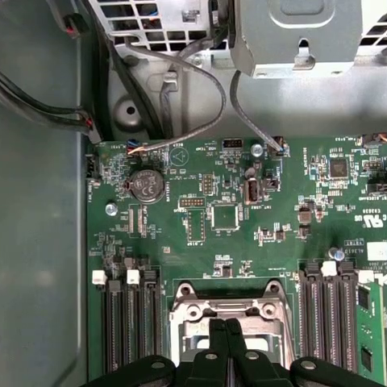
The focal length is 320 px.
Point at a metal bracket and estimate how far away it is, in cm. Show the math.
Position in the image: (295, 33)
Opposite edges: (235, 38), (361, 38)
Apparent span = 361 − 235 = 126 px
True span ≈ 5.0 cm
Depth = focal length × true span / apparent span = 320 × 5.0 / 126 = 12.7 cm
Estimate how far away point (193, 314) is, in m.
0.20
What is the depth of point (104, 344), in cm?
19.9
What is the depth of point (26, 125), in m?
0.14
